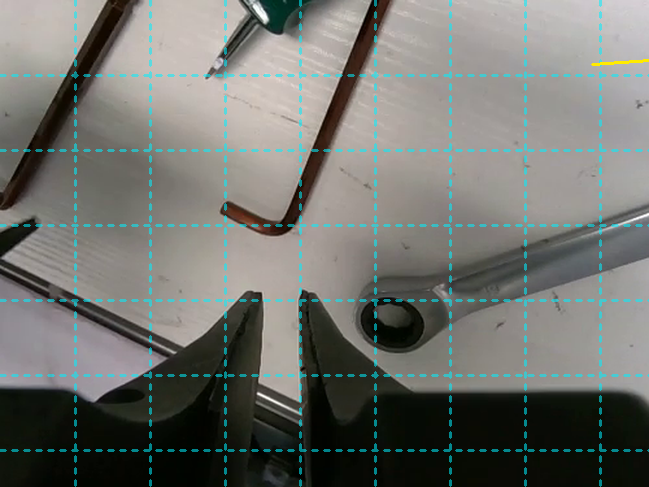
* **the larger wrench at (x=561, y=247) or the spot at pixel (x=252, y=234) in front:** the larger wrench at (x=561, y=247)
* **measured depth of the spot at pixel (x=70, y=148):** 24.6 cm
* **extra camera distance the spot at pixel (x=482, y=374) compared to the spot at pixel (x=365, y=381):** 16.2 cm
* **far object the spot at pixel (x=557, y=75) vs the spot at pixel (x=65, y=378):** the spot at pixel (x=65, y=378)
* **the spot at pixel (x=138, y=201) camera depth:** 25.1 cm
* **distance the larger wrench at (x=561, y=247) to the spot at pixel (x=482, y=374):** 7.8 cm
